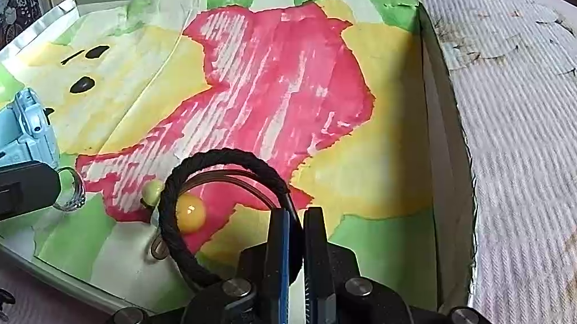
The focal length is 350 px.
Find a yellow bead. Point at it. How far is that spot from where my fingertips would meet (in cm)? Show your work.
Where the fingertips would meet: pixel (292, 226), depth ≈ 12.9 cm
Yellow bead: pixel (191, 209), depth ≈ 14.4 cm
Forward = object depth - fingertip depth = 14.4 - 12.9 = 1.5 cm
Right of the fingertips ≈ -4.4 cm
Down from the fingertips ≈ -0.2 cm
Total distance = √(forward² + right² + down²) = √(1.5² + (-4.4)² + (-0.2)²) = 4.7 cm
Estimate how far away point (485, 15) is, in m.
0.241
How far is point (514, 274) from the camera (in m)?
0.108
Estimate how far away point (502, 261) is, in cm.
11.4
